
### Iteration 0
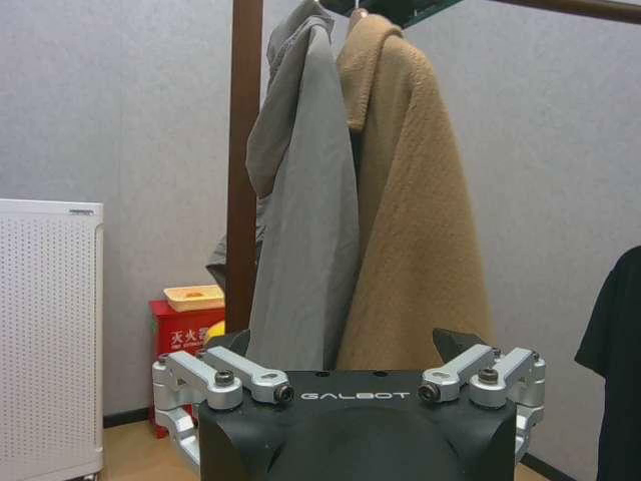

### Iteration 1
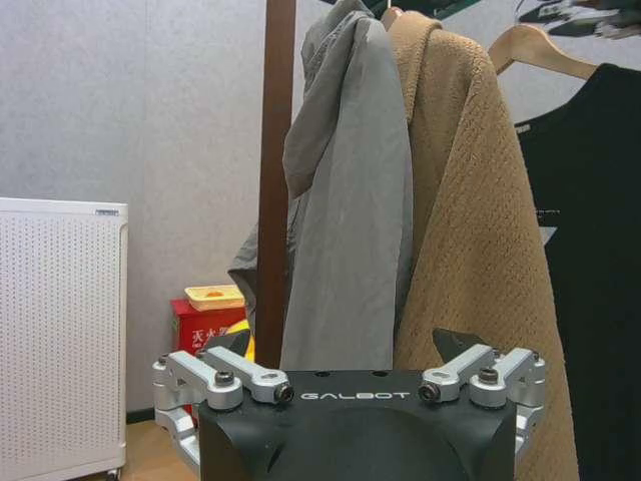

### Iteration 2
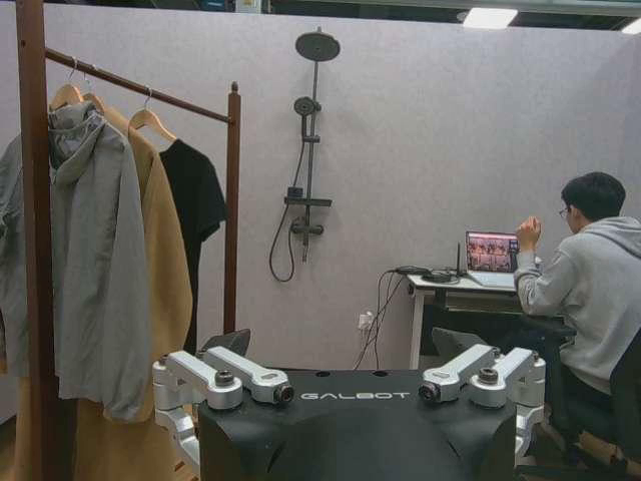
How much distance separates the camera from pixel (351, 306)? Somewhere near 7.2 ft.
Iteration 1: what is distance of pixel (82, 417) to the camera The depth is 4.0 ft.
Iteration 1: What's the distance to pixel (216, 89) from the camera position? About 5.3 ft.
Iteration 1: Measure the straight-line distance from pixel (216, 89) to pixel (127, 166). Just about 1.7 ft.
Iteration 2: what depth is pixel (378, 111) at 6.8 ft.
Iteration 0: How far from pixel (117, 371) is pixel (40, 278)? The distance is about 2.0 ft.
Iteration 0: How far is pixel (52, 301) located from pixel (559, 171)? Somewhere around 6.1 ft.
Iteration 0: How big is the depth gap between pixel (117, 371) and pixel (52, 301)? The gap is 1.3 ft.
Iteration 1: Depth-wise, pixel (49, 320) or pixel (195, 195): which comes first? Pixel (49, 320) is the nearer one.
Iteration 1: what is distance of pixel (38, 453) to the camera Roughly 3.7 ft.
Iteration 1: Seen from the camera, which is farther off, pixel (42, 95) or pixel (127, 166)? I'd go with pixel (127, 166).
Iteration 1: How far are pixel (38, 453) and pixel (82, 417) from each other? ~0.5 ft
